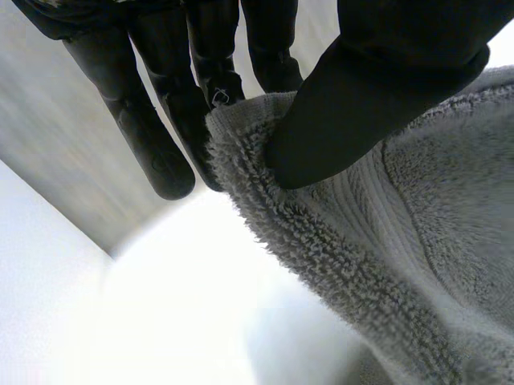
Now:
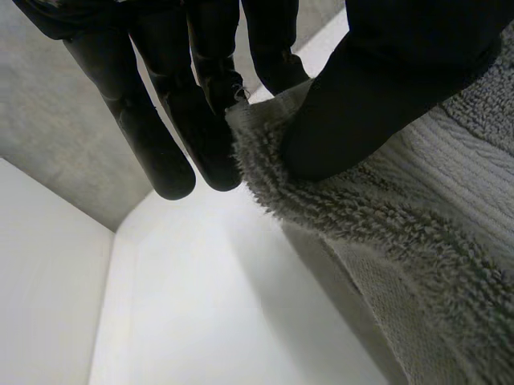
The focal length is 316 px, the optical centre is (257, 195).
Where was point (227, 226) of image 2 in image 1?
[210, 268]
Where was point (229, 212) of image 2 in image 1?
[212, 258]
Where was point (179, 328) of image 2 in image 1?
[167, 340]
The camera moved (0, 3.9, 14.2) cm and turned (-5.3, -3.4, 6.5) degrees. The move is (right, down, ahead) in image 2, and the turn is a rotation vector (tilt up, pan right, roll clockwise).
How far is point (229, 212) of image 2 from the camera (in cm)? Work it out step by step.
In image 1: (212, 258)
Lens distortion: small
Corrected for the turn = (212, 258) rotated by (5.3, 3.4, -6.5) degrees = (237, 231)
Disparity in y = 231 − 212 = 19 px
Pixels from centre = 231 − 195 = 36 px
Depth = (focal length × move down − pixels from centre × move ahead) / disparity = (316 × 3.9 − 36 × 14.2) / 19 = (1232.4 − 511.2) / 19 = 721.2 / 19 = 38.0 cm
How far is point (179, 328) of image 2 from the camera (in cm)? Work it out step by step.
In image 1: (167, 340)
Lens distortion: small
Corrected for the turn = (167, 340) rotated by (5.3, 3.4, -6.5) degrees = (204, 312)
Disparity in x = 204 − 179 = 25 px
Pixels from centre = 204 − 257 = -53 px
Depth = (focal length × move right − pixels from centre × move ahead) / disparity = (316 × 0 − (-53) × 14.2) / 25 = (0 − (-752.6)) / 25 = 752.6 / 25 = 30.1 cm
